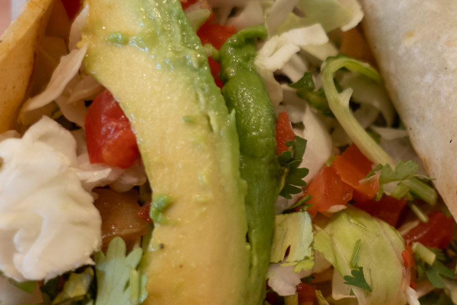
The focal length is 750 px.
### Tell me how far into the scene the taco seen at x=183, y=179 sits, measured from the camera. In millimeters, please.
133

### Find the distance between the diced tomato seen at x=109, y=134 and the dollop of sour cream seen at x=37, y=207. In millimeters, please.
20

